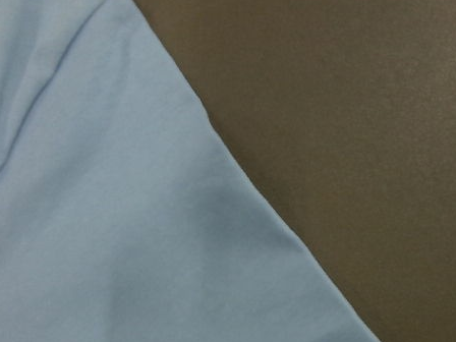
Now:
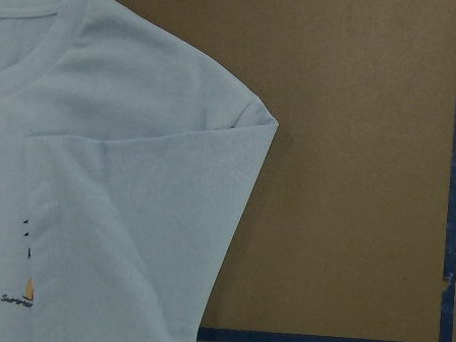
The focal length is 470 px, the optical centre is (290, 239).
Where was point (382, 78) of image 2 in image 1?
out of view
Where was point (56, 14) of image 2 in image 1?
out of view
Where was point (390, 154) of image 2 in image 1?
[373, 107]
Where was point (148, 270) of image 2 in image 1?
out of view
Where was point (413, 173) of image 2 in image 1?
[420, 148]
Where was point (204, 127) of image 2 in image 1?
[28, 49]
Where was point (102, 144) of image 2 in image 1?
out of view
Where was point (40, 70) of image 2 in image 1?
out of view
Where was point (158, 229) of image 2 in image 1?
out of view
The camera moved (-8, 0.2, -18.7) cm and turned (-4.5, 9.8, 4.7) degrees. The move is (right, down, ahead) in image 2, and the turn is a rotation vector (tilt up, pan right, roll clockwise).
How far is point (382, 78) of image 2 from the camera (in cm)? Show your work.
Same point in image 1: out of view, so can't triangulate
Depth ≈ 36.0 cm
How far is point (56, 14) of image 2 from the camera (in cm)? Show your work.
Same point in image 1: out of view, so can't triangulate
Depth ≈ 34.9 cm
